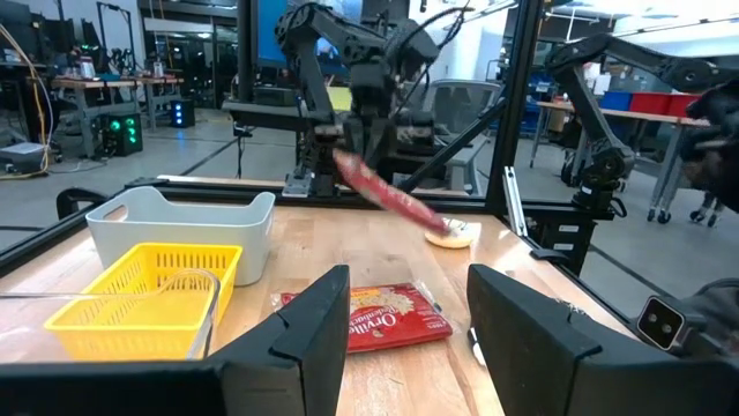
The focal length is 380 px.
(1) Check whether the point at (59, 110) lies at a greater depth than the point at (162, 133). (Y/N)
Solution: N
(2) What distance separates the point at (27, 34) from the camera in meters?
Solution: Approximately 3.47 metres
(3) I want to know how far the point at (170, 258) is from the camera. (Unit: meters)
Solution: Approximately 0.41 metres
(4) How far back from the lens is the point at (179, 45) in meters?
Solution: Approximately 4.74 metres
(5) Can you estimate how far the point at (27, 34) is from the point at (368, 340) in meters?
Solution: Approximately 4.83 metres
